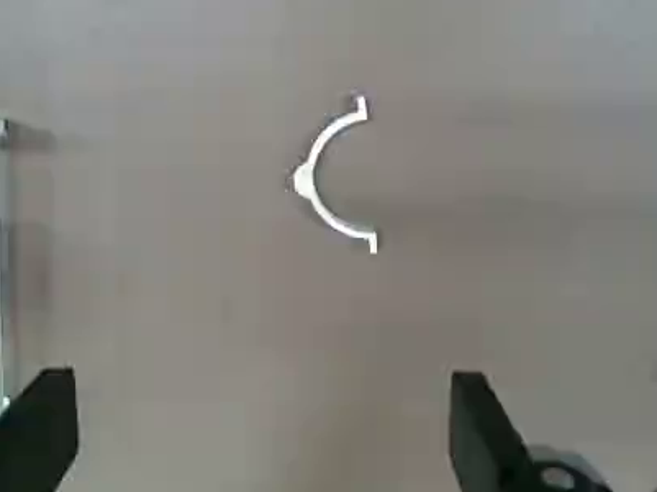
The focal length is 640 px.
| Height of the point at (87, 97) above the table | 0.0 in |
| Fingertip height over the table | 18.1 in |
